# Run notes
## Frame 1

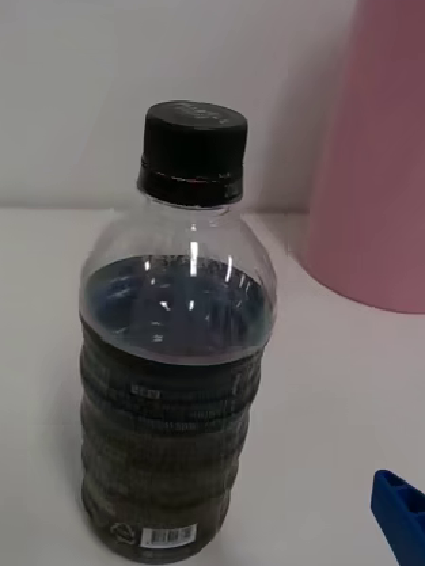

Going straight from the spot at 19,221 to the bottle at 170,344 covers 389mm.
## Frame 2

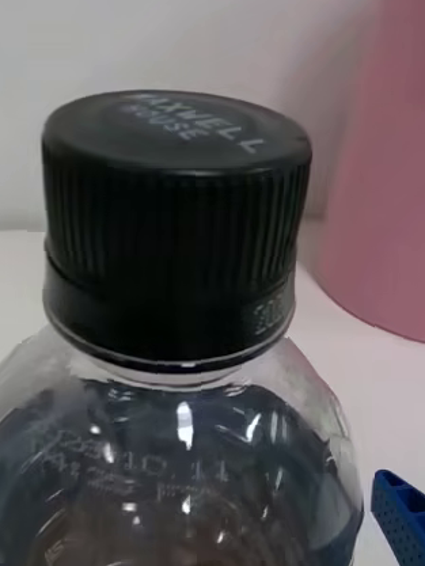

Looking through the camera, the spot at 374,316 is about 357mm away.
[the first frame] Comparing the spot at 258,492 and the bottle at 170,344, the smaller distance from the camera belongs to the bottle at 170,344.
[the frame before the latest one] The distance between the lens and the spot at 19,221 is 500mm.
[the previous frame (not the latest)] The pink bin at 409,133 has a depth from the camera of 379mm.
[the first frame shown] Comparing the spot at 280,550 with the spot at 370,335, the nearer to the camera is the spot at 280,550.
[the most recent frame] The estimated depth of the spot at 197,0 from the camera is 379mm.
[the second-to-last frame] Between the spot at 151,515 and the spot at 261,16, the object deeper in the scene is the spot at 261,16.
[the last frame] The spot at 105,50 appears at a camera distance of 382mm.
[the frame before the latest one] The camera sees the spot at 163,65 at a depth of 484mm.
